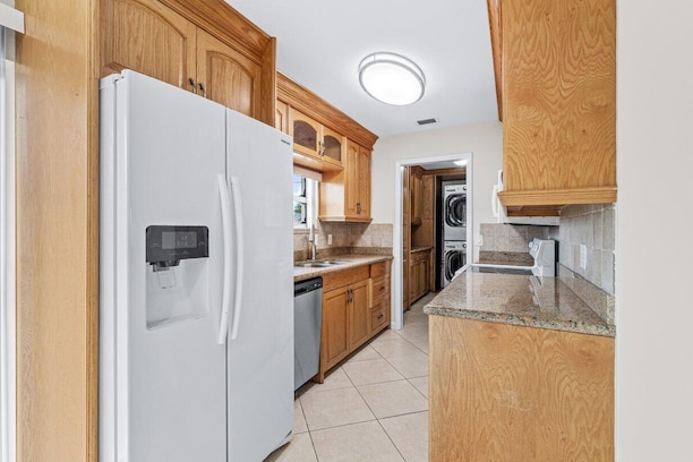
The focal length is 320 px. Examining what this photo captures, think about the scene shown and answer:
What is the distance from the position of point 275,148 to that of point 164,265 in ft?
2.64

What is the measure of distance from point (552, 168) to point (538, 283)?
100 cm

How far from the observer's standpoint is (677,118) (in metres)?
0.46

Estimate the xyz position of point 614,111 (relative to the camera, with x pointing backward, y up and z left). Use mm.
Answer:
(-993, 360, -807)

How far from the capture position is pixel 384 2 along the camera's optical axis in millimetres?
1719

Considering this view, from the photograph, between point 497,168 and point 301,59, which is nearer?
point 301,59

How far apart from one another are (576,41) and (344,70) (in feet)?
5.49

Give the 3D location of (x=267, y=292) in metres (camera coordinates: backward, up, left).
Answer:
(-1.65, -0.32, 0.40)

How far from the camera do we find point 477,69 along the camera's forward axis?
2402mm

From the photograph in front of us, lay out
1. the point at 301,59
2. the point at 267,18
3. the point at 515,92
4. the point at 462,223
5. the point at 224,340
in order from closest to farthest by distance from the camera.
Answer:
the point at 515,92
the point at 224,340
the point at 267,18
the point at 301,59
the point at 462,223

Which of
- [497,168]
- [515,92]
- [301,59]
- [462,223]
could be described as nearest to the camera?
[515,92]

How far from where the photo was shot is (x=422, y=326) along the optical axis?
13.6 feet

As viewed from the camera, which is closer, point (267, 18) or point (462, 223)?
point (267, 18)

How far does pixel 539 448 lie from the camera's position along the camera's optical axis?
3.54 ft

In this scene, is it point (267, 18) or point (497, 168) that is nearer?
point (267, 18)

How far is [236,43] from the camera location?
185cm

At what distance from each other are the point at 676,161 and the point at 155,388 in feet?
4.84

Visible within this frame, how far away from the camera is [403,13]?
5.93 feet

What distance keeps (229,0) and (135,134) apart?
3.43 feet

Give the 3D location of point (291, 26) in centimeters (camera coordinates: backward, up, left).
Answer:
(-189, 119, 32)

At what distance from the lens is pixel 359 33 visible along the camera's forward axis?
6.45 feet

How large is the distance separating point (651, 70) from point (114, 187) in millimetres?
1421

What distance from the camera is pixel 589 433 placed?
3.34 feet
